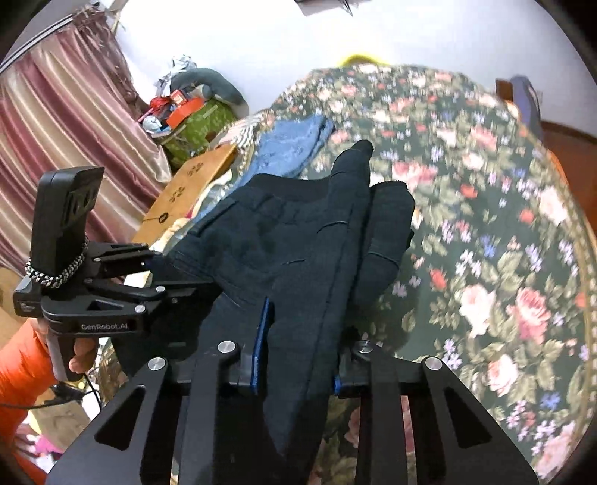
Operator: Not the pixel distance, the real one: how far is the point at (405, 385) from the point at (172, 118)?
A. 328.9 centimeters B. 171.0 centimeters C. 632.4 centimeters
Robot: B
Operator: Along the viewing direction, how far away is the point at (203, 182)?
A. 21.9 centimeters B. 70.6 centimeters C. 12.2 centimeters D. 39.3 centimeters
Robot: B
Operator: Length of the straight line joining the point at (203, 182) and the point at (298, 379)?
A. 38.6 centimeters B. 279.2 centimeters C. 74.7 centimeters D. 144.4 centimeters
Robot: C
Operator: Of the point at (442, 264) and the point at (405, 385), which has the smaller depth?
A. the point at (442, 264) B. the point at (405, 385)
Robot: B
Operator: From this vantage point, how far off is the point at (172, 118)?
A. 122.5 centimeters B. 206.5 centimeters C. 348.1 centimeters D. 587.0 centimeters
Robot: A
